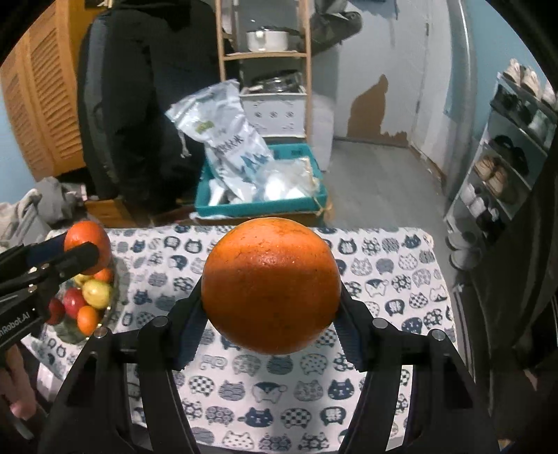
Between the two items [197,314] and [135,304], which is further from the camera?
[135,304]

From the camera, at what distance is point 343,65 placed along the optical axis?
3.579 ft

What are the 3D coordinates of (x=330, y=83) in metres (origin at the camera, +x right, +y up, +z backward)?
(0.289, 0.677, -0.837)

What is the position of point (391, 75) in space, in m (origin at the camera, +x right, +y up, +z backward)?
(0.872, 1.076, -1.071)

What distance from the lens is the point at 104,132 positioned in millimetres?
469

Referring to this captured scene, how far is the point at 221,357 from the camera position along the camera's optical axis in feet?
0.955

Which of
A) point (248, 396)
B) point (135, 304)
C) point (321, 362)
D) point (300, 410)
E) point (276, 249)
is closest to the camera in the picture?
point (276, 249)

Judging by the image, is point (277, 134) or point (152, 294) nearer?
point (152, 294)

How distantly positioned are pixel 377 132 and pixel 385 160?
29.3cm

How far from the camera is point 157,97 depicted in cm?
47.4

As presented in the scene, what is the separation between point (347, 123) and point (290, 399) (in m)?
1.666

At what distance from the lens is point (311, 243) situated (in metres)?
0.086

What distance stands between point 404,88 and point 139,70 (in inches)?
65.09

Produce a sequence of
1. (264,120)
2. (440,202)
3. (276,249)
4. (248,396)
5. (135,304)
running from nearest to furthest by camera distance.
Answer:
1. (276,249)
2. (248,396)
3. (135,304)
4. (264,120)
5. (440,202)

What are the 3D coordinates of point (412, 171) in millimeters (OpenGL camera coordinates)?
(1019, 390, -1254)

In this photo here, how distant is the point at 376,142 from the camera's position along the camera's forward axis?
1.498 metres

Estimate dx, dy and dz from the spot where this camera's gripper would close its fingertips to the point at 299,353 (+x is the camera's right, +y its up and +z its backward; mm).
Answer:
(45, -164, -164)

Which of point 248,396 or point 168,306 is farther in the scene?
point 168,306

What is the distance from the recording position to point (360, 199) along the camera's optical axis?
3.516ft

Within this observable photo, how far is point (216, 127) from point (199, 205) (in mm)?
221

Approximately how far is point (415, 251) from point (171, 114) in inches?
25.70

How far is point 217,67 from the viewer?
593 millimetres

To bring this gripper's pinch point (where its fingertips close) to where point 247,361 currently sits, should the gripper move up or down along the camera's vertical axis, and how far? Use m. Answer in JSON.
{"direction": "down", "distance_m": 0.174}

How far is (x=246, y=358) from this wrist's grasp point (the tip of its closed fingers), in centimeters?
23.8

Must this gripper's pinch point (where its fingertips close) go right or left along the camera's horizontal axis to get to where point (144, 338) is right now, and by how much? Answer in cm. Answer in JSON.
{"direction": "left", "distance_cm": 4.7}

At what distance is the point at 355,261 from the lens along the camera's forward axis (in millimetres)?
390

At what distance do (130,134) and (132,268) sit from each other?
0.374 meters
